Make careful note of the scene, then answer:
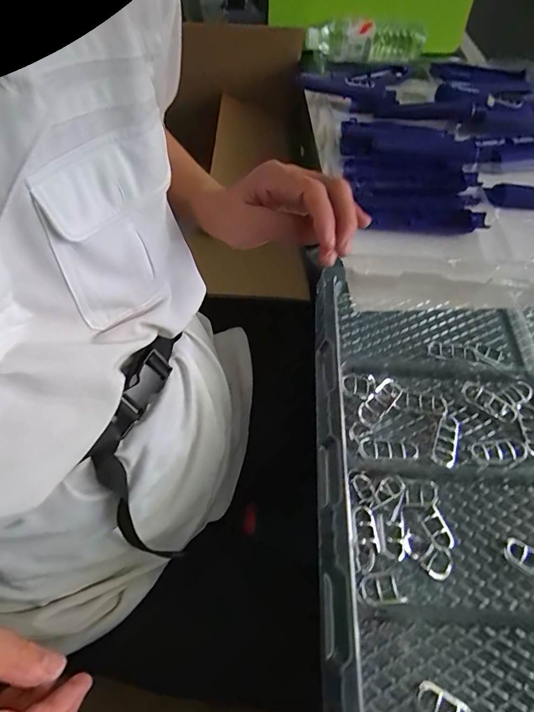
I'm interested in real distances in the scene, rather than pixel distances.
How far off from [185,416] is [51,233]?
0.193 metres

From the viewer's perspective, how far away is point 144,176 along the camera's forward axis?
11.22 inches

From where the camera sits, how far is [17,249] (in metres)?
0.240

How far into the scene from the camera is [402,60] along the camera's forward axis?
0.814 m

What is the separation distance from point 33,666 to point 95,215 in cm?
30.1

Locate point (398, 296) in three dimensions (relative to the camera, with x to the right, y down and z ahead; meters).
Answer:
(0.151, -0.068, 0.465)

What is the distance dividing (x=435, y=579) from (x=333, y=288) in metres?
0.284

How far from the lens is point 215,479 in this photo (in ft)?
1.353

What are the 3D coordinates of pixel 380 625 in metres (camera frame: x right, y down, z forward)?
(0.083, 0.196, 0.295)

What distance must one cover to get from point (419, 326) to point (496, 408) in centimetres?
11.5

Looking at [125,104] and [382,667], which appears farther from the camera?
[382,667]

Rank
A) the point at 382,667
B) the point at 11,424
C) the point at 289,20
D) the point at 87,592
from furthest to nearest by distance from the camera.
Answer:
the point at 289,20, the point at 87,592, the point at 382,667, the point at 11,424

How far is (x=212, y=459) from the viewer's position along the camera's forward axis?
40.3 cm

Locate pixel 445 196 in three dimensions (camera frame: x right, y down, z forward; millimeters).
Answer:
(254, -227, 577)

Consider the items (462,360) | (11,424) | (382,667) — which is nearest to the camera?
(11,424)

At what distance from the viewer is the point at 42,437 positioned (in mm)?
267

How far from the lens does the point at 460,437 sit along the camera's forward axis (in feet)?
1.258

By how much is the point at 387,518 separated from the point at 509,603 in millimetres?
106

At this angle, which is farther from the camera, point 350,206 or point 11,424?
point 350,206

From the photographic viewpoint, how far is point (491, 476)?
1.174ft

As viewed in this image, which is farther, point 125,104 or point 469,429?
point 469,429

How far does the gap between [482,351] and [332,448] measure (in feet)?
0.686

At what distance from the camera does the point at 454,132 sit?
25.29 inches
